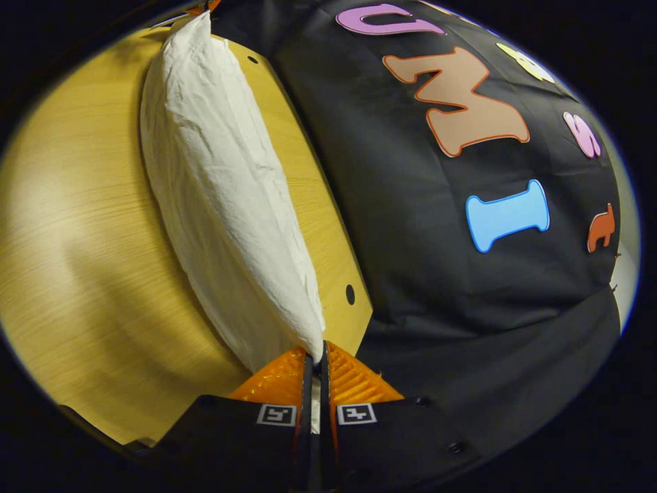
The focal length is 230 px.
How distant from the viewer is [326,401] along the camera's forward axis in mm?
61

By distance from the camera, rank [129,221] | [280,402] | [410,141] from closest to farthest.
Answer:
[280,402] < [129,221] < [410,141]

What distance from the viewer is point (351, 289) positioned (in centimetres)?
55.6

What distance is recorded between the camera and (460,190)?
47.0 cm

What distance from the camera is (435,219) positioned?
511 mm

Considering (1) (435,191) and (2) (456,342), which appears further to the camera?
(2) (456,342)

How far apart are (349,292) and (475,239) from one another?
1.248ft

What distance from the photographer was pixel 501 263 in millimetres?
490

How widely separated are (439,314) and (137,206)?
77.8 centimetres

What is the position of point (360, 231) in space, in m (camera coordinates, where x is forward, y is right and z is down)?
(0.609, 0.090, -0.049)

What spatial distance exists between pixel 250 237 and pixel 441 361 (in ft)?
2.775

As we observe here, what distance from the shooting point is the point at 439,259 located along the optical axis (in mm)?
540

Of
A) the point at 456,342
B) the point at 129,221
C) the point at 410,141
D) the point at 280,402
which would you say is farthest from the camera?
the point at 456,342

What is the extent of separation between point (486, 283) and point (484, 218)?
0.216 meters

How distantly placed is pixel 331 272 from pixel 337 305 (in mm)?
82

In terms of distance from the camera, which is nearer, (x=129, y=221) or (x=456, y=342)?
(x=129, y=221)

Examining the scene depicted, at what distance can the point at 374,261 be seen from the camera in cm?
62.6

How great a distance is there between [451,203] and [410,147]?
19.2 cm

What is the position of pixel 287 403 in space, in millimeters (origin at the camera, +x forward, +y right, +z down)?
(57, -13, 62)

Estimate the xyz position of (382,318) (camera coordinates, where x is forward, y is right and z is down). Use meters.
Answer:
(0.693, 0.188, 0.273)

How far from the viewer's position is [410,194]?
0.514 metres

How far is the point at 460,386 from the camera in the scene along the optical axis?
1.687ft

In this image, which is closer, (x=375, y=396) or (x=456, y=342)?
(x=375, y=396)
